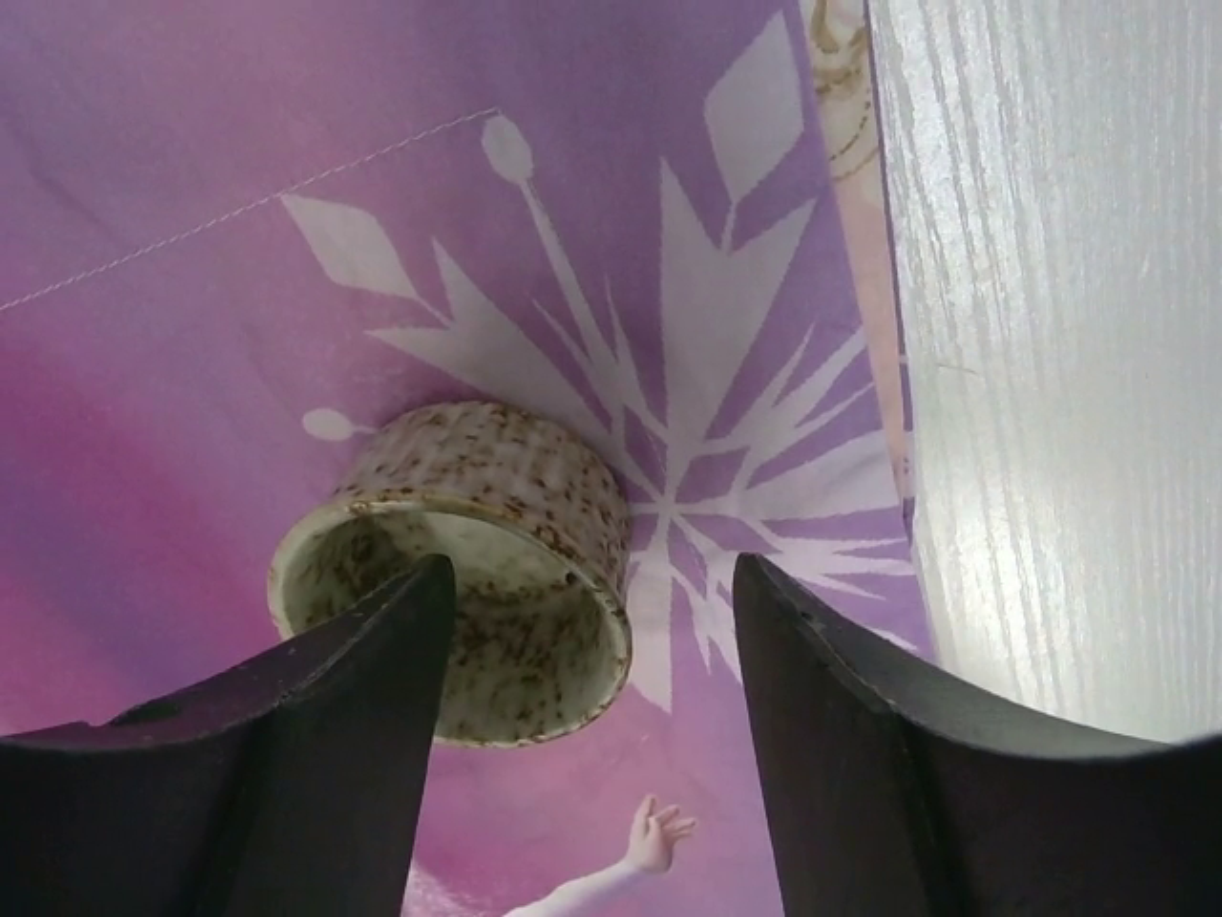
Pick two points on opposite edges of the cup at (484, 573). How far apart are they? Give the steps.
True size: about 6.4 cm
Edges: (344, 481), (628, 668)
Size in pixels = sqrt((628 - 344)^2 + (668 - 481)^2) = 340 px
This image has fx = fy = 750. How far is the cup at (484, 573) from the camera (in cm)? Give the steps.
Distance from the camera = focal length * true size / size in pixels = 750 * 6.4 / 340 = 14.1 cm
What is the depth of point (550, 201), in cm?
13.3
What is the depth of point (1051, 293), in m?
0.134
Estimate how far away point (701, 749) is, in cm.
21.7
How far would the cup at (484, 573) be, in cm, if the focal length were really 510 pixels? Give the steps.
Distance from the camera = focal length * true size / size in pixels = 510 * 6.4 / 340 = 9.6 cm
